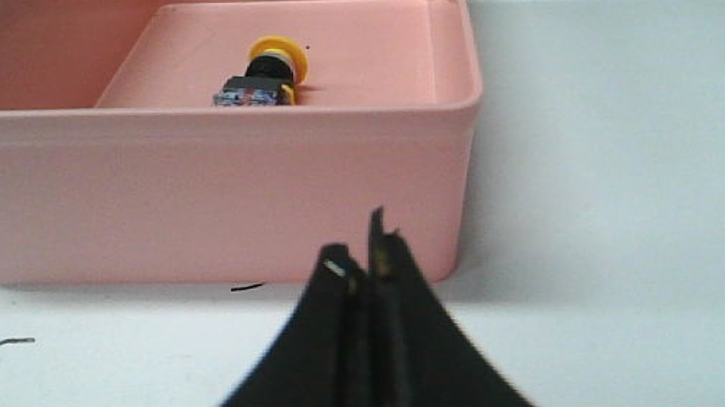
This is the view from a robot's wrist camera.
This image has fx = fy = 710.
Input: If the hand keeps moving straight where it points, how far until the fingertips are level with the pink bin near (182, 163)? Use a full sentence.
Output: Measured along the approach axis, the fingertips are short of the pink bin near (182, 163) by 15.5 cm.
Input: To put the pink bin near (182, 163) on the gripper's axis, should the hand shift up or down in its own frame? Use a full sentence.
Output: In the gripper's frame, pointing straight at the pink bin near (182, 163) requires the gripper to move down.
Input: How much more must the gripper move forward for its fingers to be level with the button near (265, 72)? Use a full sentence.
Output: The approach-axis offset between the TCP and the button near (265, 72) is 30.5 cm.
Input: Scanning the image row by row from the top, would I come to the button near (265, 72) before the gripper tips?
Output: Yes.
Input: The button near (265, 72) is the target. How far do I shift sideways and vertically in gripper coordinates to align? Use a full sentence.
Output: To center the button near (265, 72) on the tool axis, the gripper moves 5.7 cm to the left and 6.2 cm down.
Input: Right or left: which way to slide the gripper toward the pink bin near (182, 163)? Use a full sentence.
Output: In this image, the pink bin near (182, 163) sits on the gripper's left.
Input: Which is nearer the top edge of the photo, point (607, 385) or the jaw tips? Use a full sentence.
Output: The jaw tips are closer to the top edge than point (607, 385).
